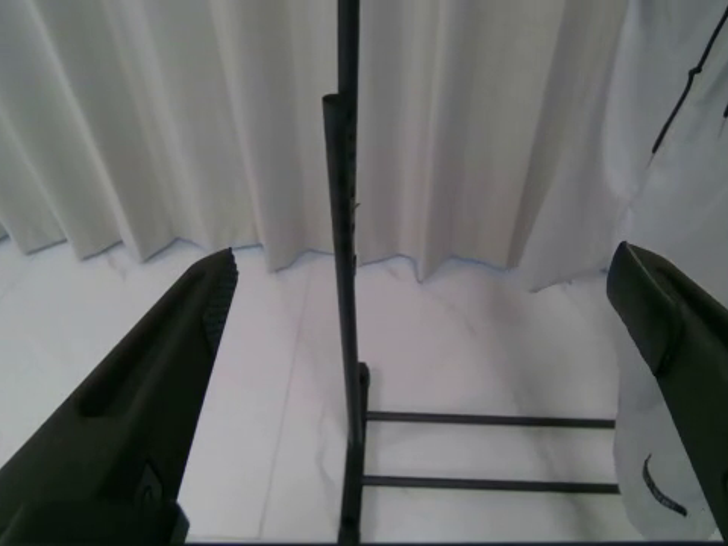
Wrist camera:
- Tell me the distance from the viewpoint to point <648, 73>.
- Roughly 53 centimeters
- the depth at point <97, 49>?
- Roughly 111 centimeters
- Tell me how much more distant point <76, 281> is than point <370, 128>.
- Roughly 20 centimeters
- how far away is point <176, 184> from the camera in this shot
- Roughly 137 centimeters
